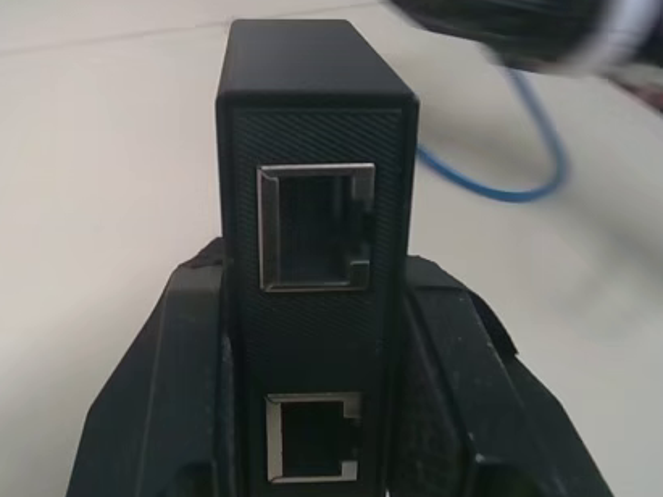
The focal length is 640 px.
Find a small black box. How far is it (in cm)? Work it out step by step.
Position in the image: (316, 115)
Edge pixels: (226, 270), (402, 270)
Apparent size = 402 - 226 = 176 px
Physical size ≈ 2.0 cm
Depth = focal length · physical size / apparent size = 640 · 2.0 / 176 = 7.3 cm
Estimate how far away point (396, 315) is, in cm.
7.3
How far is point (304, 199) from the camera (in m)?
0.070
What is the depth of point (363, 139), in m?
0.069
